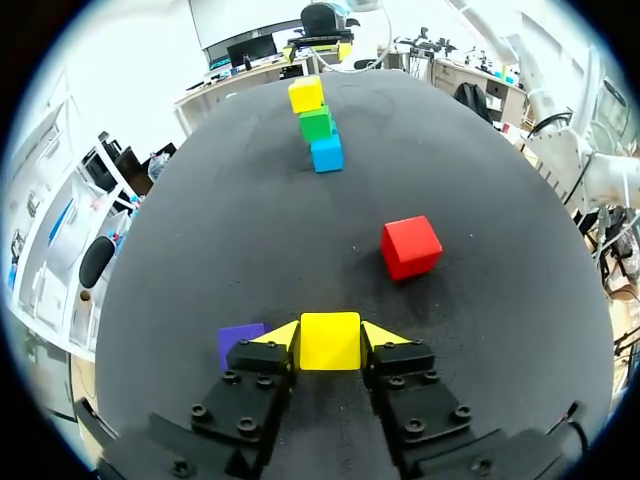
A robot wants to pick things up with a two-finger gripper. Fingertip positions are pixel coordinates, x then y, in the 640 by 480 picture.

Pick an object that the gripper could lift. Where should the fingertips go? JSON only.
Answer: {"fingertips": [[360, 265], [449, 247]]}

